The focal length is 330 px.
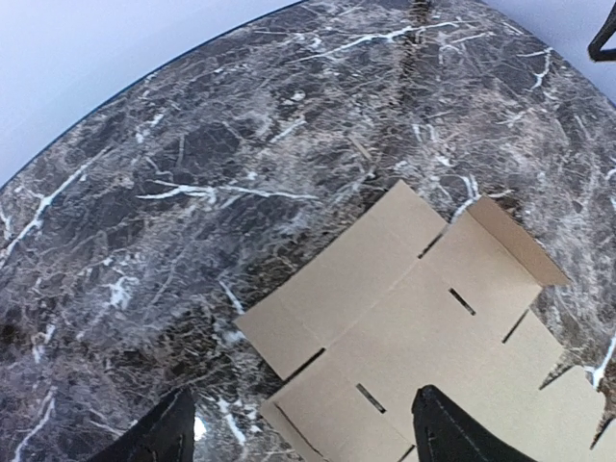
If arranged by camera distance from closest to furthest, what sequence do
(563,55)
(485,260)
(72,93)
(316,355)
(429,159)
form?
(316,355) → (485,260) → (429,159) → (72,93) → (563,55)

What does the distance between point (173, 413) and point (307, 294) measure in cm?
17.9

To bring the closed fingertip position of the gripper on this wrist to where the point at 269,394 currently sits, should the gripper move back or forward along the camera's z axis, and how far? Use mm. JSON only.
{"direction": "forward", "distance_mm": 130}

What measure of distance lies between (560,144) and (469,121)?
0.13 metres

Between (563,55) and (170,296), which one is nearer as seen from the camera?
(170,296)

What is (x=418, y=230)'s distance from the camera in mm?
264

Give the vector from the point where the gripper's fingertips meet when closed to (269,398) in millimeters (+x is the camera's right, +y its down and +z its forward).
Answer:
(-25, 68, 129)

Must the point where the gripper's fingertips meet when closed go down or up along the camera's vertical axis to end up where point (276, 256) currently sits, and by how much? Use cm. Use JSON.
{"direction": "up", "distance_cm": 3.5}

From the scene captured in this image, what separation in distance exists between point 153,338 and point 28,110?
331mm

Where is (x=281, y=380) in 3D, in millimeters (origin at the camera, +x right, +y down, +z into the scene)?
(-13, 109, 226)

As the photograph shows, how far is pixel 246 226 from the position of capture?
276 mm

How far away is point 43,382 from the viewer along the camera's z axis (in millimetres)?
222

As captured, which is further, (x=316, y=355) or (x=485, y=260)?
(x=485, y=260)

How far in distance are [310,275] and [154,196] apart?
0.539 ft

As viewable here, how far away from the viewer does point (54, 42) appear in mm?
265

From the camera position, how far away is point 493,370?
0.22m

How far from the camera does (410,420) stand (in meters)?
0.21

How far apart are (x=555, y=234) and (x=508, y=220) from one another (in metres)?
0.09

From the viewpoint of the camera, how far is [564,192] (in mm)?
279

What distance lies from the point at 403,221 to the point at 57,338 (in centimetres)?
33.2

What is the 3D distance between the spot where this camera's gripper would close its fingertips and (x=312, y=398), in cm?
14.4

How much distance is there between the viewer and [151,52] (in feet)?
1.21

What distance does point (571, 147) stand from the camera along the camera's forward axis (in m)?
0.30

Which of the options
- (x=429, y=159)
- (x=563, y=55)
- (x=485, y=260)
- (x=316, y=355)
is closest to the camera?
(x=316, y=355)

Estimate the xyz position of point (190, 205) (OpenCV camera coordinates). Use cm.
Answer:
(-9.8, -2.4, 28.5)

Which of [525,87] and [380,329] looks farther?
[525,87]

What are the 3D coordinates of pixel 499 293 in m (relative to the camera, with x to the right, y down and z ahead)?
(0.169, 0.051, 0.242)
